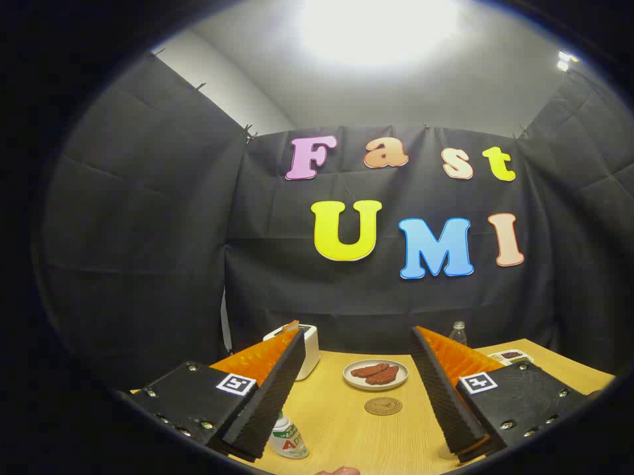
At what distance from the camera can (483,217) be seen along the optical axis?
2.551 ft

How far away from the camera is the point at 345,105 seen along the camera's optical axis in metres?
1.682

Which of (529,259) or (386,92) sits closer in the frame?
(529,259)

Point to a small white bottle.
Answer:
[289,441]

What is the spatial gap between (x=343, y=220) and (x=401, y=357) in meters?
0.724

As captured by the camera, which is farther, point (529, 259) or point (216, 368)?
point (529, 259)

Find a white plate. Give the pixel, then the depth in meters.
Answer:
(356,379), 0.511 meters

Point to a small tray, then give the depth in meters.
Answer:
[510, 356], 0.366 meters

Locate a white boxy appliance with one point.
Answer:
(308, 350)

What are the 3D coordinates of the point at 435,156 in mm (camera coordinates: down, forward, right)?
(-510, 922, 604)

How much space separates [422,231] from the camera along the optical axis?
0.850m

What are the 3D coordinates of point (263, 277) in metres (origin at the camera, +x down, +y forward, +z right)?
(0.215, 0.986, -0.261)

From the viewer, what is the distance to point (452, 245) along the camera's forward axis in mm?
797

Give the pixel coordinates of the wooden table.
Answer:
(342, 429)

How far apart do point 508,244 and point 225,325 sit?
149.7 centimetres

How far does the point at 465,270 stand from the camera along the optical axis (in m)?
0.753

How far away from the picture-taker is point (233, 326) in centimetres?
96.6

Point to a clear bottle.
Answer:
(457, 332)

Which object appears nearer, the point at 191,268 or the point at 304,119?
the point at 191,268

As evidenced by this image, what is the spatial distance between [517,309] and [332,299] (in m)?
0.918

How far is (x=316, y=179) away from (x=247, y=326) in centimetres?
92.1

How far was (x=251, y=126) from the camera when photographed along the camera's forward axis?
139.5 centimetres

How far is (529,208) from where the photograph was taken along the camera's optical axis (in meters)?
0.687
